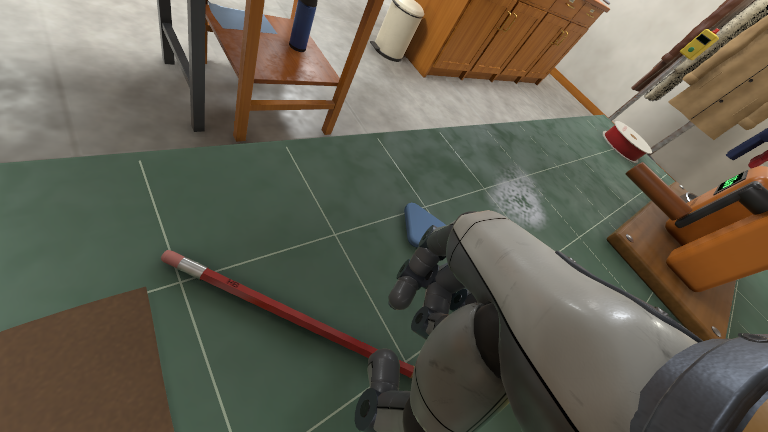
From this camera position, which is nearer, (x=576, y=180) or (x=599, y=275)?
(x=599, y=275)

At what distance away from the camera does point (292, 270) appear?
0.204 metres

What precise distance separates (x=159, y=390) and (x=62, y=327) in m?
0.052

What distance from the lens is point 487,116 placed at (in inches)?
102.00

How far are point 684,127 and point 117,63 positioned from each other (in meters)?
3.998

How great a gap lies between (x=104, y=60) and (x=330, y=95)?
0.992 m

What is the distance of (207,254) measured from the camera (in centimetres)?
18.7

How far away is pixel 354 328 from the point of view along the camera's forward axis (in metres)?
0.199

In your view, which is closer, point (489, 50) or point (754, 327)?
point (754, 327)

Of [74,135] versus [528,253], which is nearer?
[528,253]

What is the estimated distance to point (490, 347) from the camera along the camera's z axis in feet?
0.288

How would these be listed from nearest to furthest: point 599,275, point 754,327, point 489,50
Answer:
1. point 599,275
2. point 754,327
3. point 489,50

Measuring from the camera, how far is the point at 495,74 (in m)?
3.044

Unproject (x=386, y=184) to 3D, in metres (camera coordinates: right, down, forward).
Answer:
(0.002, -0.029, 0.290)

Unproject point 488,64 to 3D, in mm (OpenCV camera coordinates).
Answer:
(932, -1351, 2791)

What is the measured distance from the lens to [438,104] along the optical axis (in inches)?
91.95

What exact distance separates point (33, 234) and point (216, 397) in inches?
4.85

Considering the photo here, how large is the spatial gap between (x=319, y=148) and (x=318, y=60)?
1359 mm

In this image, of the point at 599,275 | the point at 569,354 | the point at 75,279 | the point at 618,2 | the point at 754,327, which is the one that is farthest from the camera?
the point at 618,2

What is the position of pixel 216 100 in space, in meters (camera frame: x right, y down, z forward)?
(-0.759, -0.523, 1.417)

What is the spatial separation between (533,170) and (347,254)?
0.328m

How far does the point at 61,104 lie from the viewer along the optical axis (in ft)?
3.602

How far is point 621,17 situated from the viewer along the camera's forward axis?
3.615 m
